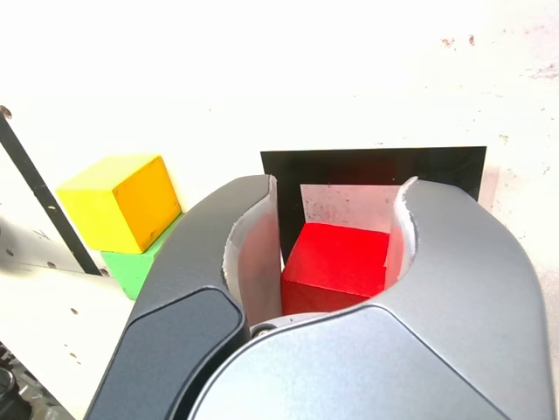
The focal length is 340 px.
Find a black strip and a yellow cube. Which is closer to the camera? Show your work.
Black strip: pixel (16, 152), depth ≈ 23.1 cm
Yellow cube: pixel (120, 203), depth ≈ 16.5 cm
Comparison: 16.5 < 23.1
Closer: yellow cube
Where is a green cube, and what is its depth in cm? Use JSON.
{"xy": [128, 267], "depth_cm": 19.2}
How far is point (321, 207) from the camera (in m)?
0.174
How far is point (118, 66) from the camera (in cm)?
16.7
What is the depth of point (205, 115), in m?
0.166
